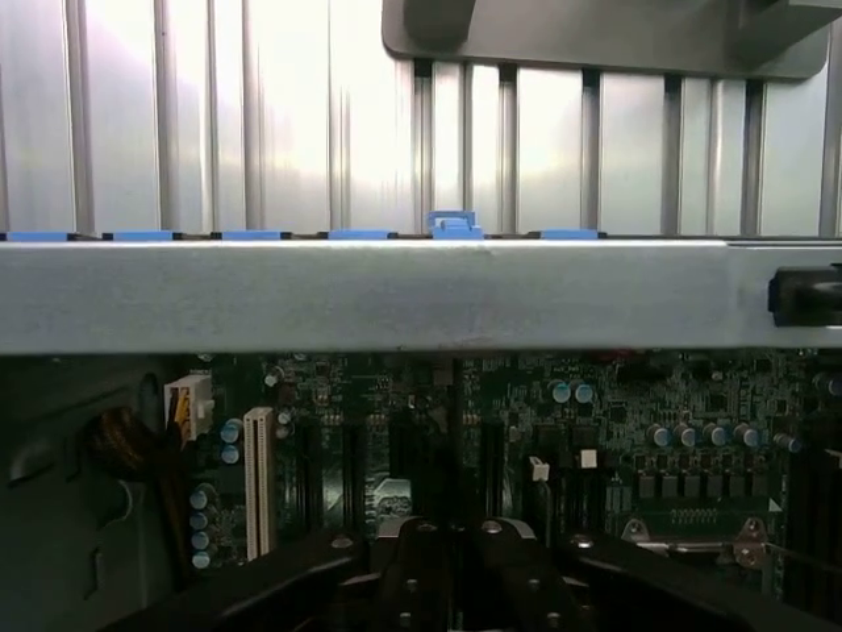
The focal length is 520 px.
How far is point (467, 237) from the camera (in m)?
0.106
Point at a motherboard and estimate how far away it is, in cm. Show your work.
Pixel: (662, 450)
Endpoints: (188, 472), (787, 472)
Span in the image = 787 - 188 = 599 px
Physical span ≈ 27.3 cm
Distance from the camera = focal length · physical span / span in the image = 520 · 27.3 / 599 = 23.7 cm
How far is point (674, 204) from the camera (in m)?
0.248
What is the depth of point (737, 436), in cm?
23.2
